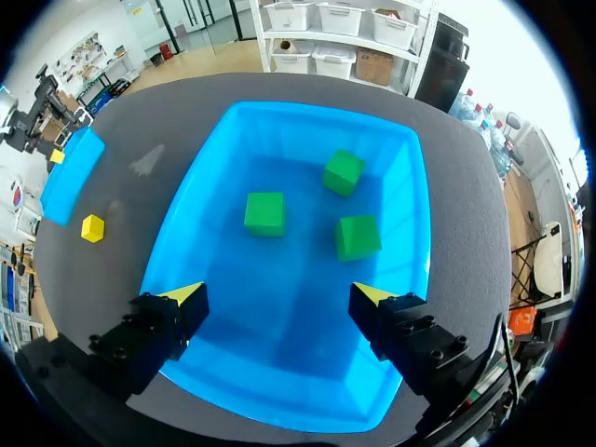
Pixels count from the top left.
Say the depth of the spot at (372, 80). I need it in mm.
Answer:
~1117 millimeters
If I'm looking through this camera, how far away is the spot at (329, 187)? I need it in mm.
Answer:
~186 millimeters
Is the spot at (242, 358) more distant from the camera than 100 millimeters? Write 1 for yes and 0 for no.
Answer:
1
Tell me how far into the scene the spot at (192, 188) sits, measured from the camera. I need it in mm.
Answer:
~138 millimeters
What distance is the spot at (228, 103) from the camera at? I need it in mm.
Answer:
~274 millimeters
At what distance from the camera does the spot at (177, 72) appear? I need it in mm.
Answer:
~1904 millimeters
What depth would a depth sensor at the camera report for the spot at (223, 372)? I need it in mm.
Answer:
~131 millimeters
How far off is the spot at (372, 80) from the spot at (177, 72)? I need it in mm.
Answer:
~2555 millimeters
